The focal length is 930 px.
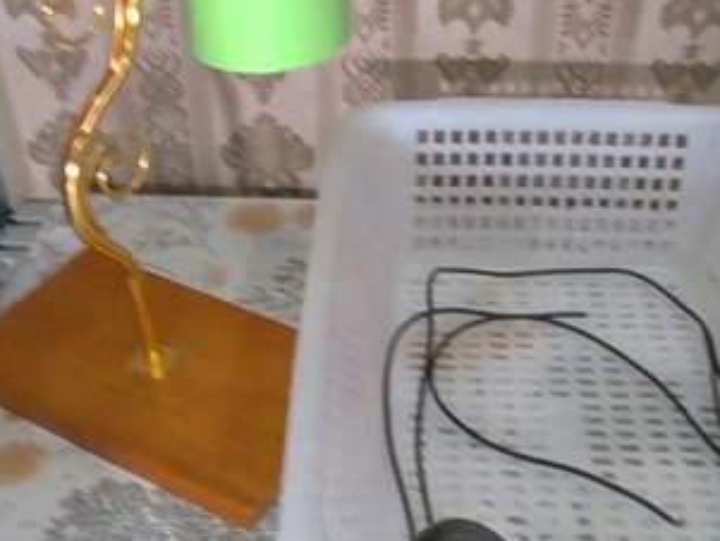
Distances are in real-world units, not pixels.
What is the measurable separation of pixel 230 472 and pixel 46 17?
1.115 ft

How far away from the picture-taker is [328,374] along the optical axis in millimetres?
406

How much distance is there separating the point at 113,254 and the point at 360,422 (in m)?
0.146

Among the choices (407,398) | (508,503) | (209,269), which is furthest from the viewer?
(209,269)

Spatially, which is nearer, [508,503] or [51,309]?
[508,503]

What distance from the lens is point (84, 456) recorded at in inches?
19.33

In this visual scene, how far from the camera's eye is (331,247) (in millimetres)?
453

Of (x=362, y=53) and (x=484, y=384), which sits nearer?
(x=484, y=384)

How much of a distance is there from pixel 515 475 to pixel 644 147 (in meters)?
0.220

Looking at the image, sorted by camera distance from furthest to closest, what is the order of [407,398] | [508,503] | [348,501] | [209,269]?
[209,269]
[407,398]
[508,503]
[348,501]

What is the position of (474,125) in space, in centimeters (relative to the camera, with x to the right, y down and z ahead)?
(6.9, -8.6, 56.1)

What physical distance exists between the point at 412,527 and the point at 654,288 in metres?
0.238

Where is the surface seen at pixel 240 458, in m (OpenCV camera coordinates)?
(-0.060, 0.095, 0.467)

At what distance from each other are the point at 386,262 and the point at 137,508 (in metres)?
0.214

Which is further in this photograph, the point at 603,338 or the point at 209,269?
the point at 209,269

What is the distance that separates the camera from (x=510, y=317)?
55.9 centimetres

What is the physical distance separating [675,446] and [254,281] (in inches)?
10.82

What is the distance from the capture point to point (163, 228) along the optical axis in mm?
647

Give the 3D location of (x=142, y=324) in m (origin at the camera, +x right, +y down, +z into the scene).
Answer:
(-0.117, 0.029, 0.501)

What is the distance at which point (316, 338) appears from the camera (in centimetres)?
40.5

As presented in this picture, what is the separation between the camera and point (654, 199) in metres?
0.576

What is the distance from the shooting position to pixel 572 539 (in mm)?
440

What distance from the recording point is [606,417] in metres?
0.498
